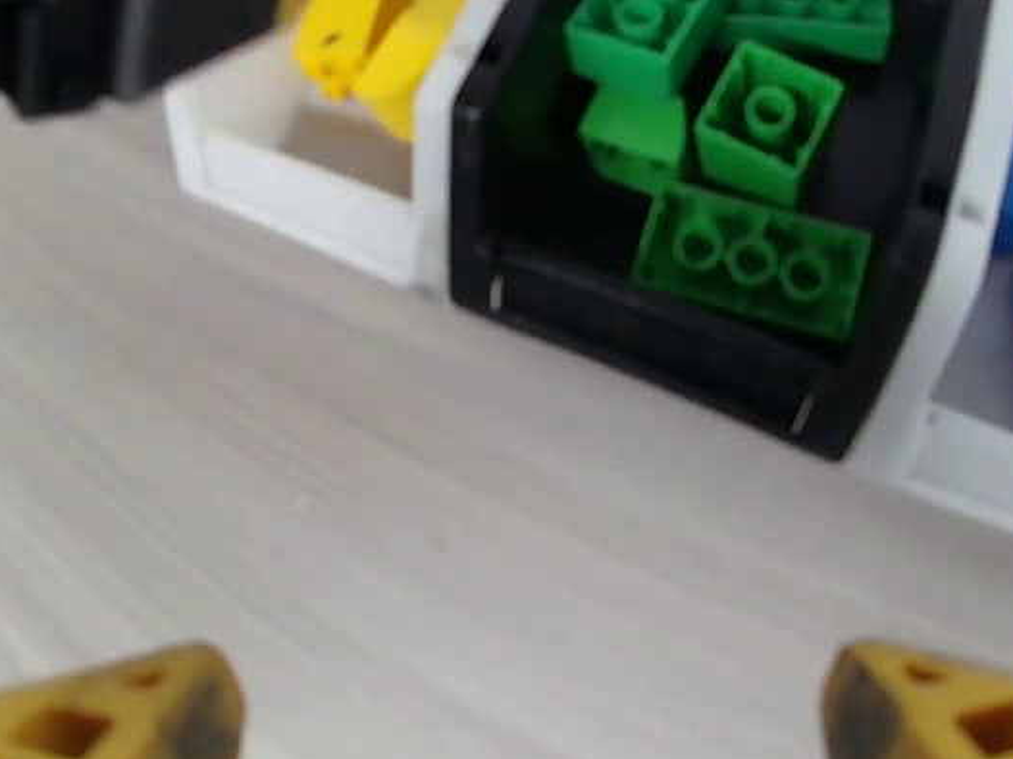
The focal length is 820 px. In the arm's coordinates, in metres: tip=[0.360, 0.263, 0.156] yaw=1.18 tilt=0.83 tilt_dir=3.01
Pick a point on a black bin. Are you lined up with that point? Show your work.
Black bin: pixel (644, 353)
Going straight down, the gripper lands at: (683, 610)
Gap right in the image ≈ -0.005 m
Gap up in the image ≈ 0.069 m
Image right, in the arm's axes = (cos(yaw), sin(yaw)) = (cos(1.18), sin(1.18)) = (0.381, 0.925)
Image up, in the arm's axes = (-sin(yaw), cos(yaw)) = (-0.925, 0.381)
Move = gap right · image right + gap up · image up = -0.005 · (0.381, 0.925) + 0.069 · (-0.925, 0.381) = (-0.066, 0.022) m
Goal = tip + move = (0.360, 0.263) + (-0.066, 0.022) = (0.294, 0.285) m
Length of the move = √((-0.066)² + 0.022²) = 0.070 m
Lined up (within 0.02 m)? 0.070 ≥ 0.02, so no
